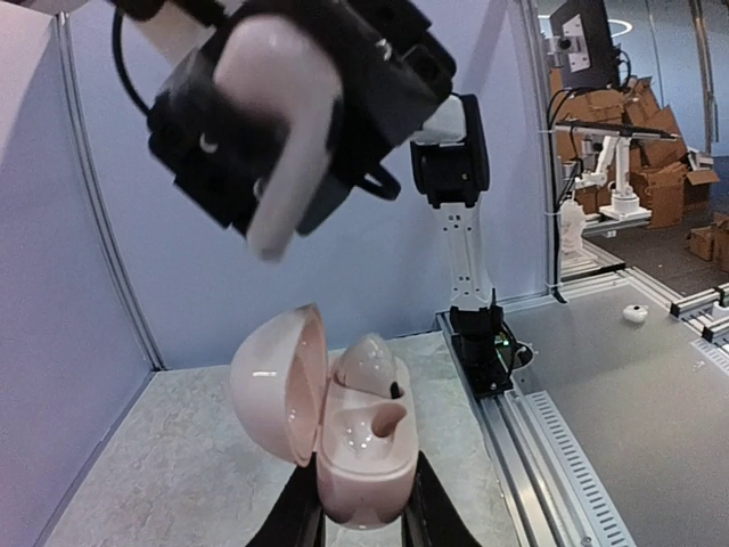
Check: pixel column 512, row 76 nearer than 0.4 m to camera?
No

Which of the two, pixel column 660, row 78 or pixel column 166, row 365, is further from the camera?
pixel column 660, row 78

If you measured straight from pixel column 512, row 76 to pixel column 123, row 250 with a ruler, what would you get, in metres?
0.971

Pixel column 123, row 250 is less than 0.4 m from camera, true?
No

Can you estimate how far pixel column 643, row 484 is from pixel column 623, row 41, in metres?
4.574

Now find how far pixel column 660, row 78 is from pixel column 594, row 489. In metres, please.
4.792

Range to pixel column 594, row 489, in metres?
0.373

